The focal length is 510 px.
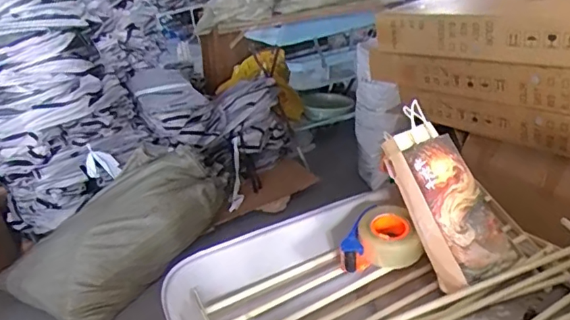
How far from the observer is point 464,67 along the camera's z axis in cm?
132.4

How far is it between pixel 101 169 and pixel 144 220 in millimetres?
419

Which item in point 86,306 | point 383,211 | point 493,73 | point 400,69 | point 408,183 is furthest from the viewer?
point 86,306

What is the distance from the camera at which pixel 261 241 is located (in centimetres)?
104.6

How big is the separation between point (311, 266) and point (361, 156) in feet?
6.259

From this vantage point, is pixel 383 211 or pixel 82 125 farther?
pixel 82 125

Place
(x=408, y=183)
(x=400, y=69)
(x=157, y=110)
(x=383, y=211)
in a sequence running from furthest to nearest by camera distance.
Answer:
(x=157, y=110)
(x=400, y=69)
(x=383, y=211)
(x=408, y=183)

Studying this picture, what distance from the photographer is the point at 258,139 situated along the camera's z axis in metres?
2.776

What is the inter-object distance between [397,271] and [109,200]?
1718 millimetres

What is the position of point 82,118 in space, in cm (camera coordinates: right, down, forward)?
(-101.2, -20.7, 256.4)

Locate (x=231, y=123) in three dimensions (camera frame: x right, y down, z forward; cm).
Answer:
(-27.8, -19.3, 269.9)

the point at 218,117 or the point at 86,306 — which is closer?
the point at 86,306

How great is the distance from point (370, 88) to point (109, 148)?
4.565ft

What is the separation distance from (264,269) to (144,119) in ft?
5.831

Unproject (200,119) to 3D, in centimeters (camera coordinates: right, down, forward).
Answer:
(-43.7, -20.9, 267.1)

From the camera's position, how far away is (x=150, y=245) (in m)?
2.337

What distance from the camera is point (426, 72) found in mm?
1472

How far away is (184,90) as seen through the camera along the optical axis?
259.9 centimetres

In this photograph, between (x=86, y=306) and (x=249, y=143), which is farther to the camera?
(x=249, y=143)

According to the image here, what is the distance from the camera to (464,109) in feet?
4.783

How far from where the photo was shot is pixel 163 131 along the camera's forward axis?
8.638 ft

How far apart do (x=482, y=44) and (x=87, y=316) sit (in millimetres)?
1986

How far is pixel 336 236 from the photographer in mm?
1101
